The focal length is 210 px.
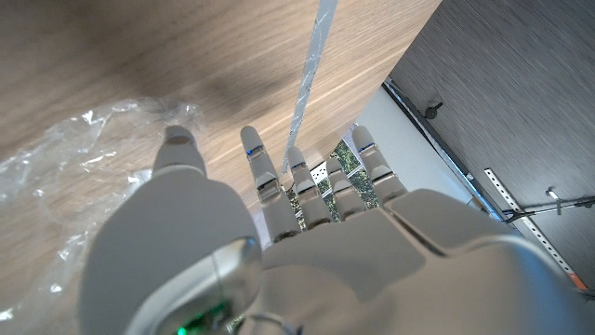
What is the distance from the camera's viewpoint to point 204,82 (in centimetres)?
13.7

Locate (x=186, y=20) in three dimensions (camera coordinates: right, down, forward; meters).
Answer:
(-0.052, -0.068, 0.100)

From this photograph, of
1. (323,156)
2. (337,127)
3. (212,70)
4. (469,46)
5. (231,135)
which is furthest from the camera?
(469,46)

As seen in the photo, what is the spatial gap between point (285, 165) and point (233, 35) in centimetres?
32.3

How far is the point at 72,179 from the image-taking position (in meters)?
0.131

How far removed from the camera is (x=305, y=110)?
0.902 feet

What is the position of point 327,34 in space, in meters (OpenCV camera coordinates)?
(0.030, -0.108, 0.177)

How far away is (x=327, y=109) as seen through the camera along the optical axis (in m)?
0.326

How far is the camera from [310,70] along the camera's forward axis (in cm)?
20.5

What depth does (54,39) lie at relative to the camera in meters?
0.078

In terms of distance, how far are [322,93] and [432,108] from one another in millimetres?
1637

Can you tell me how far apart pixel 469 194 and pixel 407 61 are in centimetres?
105.7

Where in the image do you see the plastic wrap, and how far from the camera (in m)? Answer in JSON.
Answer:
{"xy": [64, 177], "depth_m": 0.126}

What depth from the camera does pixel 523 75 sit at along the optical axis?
1063 mm

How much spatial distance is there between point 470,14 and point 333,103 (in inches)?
53.05

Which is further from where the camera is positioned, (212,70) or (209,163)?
(209,163)

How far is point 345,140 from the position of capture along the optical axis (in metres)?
0.809

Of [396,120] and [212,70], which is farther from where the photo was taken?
[396,120]
